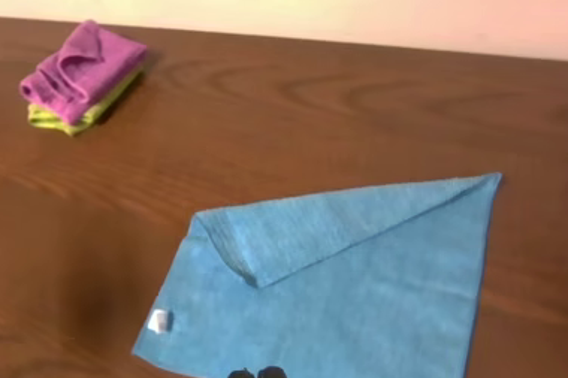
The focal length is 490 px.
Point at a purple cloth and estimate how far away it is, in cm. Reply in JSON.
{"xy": [76, 75], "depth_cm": 65.9}
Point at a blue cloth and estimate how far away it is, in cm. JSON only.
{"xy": [322, 287], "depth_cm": 48.3}
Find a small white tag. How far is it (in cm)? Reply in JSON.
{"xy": [159, 321], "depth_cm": 49.8}
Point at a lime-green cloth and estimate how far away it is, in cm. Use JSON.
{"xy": [42, 118], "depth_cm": 69.8}
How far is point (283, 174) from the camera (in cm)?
57.4
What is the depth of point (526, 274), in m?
0.447
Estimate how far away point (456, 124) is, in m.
0.559
